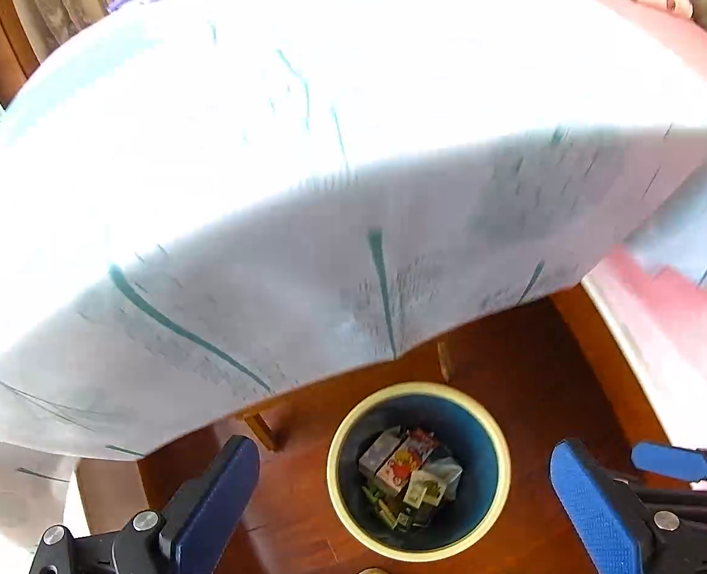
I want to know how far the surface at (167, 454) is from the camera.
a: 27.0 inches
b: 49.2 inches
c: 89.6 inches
a

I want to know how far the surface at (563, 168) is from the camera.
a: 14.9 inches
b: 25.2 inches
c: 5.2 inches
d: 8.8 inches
c

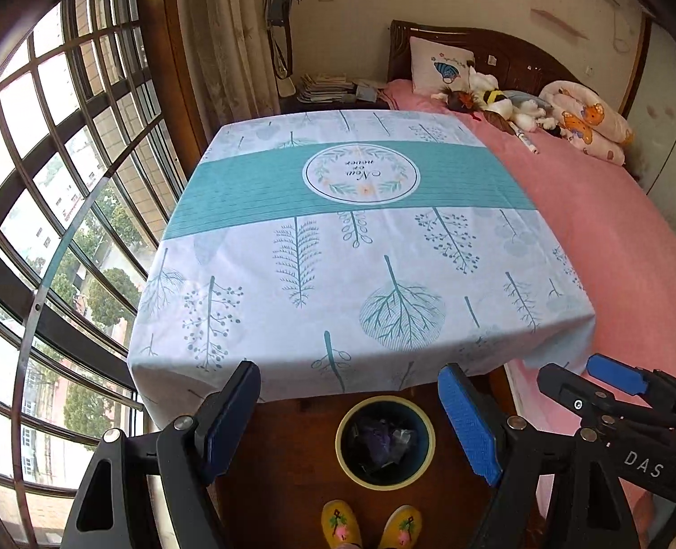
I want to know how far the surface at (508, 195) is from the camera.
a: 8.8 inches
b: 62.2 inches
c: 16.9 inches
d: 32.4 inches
c

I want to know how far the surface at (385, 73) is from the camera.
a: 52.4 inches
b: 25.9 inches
a

